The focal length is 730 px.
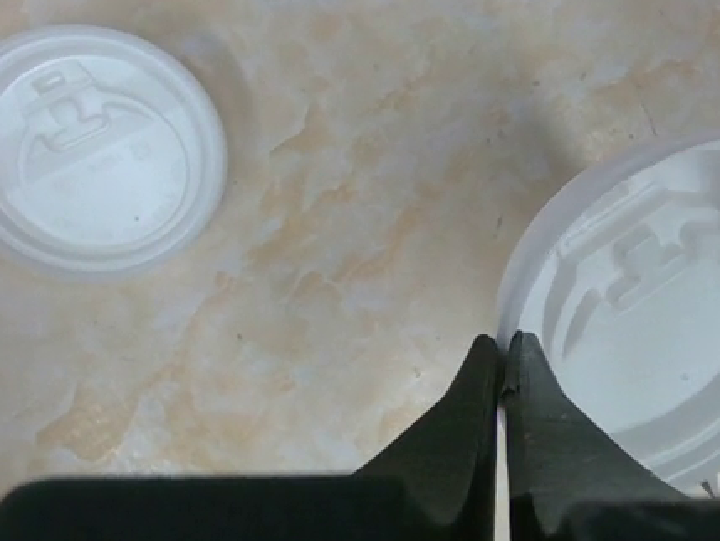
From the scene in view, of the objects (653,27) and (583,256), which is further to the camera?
(653,27)

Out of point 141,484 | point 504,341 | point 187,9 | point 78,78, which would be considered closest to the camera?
point 141,484

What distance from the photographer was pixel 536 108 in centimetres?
31.8

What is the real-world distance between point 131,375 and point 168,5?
0.154m

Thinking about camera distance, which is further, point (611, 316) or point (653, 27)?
point (653, 27)

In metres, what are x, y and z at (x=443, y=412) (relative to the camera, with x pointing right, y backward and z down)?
(0.012, -0.101, 0.020)

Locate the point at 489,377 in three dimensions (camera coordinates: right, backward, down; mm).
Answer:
(21, -116, 17)

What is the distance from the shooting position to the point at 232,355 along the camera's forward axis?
12.82 inches

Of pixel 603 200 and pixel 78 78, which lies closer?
pixel 603 200

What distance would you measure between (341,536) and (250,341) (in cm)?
29.6

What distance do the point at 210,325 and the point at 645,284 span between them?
0.213 m

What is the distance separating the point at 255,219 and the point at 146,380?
8.1 cm

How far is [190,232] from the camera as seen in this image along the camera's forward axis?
30.7 centimetres

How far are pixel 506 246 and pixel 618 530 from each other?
0.297m

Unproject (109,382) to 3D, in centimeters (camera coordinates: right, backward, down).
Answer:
(-10.1, -32.6, 4.6)

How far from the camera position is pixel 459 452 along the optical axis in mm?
86

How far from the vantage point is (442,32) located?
0.316m

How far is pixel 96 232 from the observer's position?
306mm

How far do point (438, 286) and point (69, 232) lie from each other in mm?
147

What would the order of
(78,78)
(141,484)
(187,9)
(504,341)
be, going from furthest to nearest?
(187,9) → (78,78) → (504,341) → (141,484)

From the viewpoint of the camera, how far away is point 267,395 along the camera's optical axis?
327 millimetres

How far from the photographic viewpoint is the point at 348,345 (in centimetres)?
32.5

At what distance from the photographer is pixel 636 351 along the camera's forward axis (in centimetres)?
15.9
